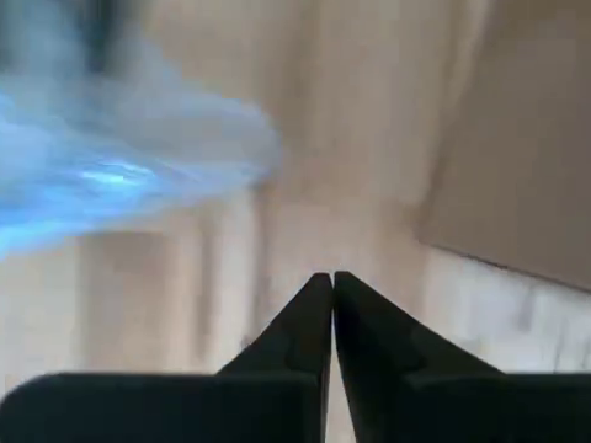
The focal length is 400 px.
How far back from the spot at (14,288) is the spot at (337,241) along the optical axis?
1. 13.1 centimeters
2. 6.2 centimeters

2.

Depth difference? the spot at (43,167) vs. the spot at (403,353).
1. 13.5 centimeters
2. 23.2 centimeters
3. 39.9 centimeters
4. 68.6 centimeters

1.

How far is the spot at (334,36) from where the picture was taken?
1. 47.8 centimeters
2. 24.3 centimeters
3. 94.1 centimeters
4. 12.4 centimeters

2.

Work out how far the spot at (123,225) is from the camera's viewpoint.
1. 12.3 centimeters
2. 21.3 centimeters

2.

